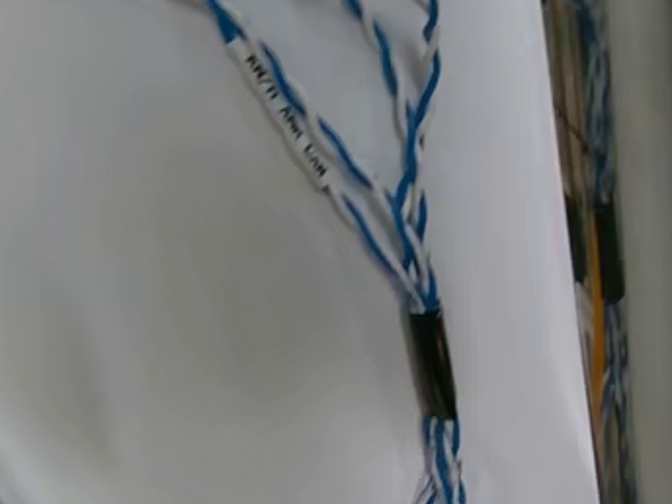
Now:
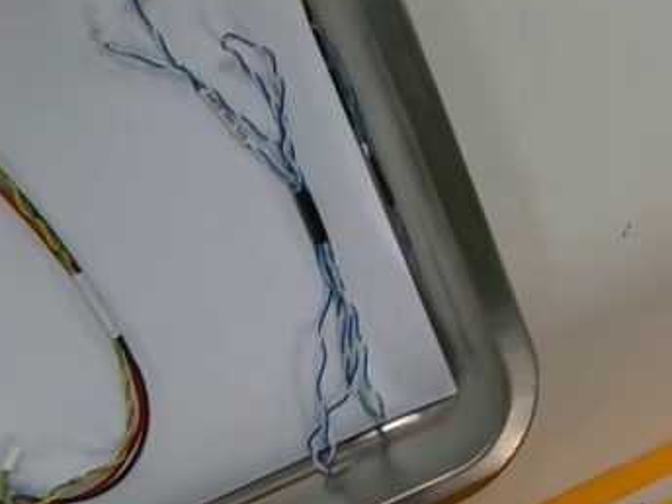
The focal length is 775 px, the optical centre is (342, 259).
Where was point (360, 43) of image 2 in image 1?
[669, 12]
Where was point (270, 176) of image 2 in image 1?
[362, 258]
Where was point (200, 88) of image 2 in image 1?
[232, 36]
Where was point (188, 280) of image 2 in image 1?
[149, 436]
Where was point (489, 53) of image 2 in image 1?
out of view
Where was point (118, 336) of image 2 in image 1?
out of view
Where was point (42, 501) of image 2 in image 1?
out of view
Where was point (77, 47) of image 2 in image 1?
out of view
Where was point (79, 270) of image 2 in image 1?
out of view
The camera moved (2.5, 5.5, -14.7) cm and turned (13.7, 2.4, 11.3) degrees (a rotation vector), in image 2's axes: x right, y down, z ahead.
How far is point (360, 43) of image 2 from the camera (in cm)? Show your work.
Match in image 1: (669, 12)
Lens distortion: small
Corrected for the turn = (669, 12) rotated by (-13.7, -2.4, -11.3) degrees = (582, 155)
Parallax in x = 582 - 360 = 222 px
Pixels from centre = 582 - 342 = 240 px
Depth = (focal length * move right - pixels from centre * move ahead) / parallax = (775 * 2.5 - 240 * (-14.7)) / 222 = (1937.5 - (-3528)) / 222 = 5465.5 / 222 = 24.6 cm
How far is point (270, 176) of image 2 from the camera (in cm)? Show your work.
Match in image 1: (362, 258)
Lens distortion: small
Corrected for the turn = (362, 258) rotated by (-13.7, -2.4, -11.3) degrees = (348, 445)
Parallax in y = 445 - 176 = 269 px
Pixels from centre = 445 - 259 = 186 px
Depth = (focal length * move down - pixels from centre * move ahead) / parallax = (775 * 5.5 - 186 * (-14.7)) / 269 = (4262.5 - (-2734.2)) / 269 = 6996.7 / 269 = 26.0 cm
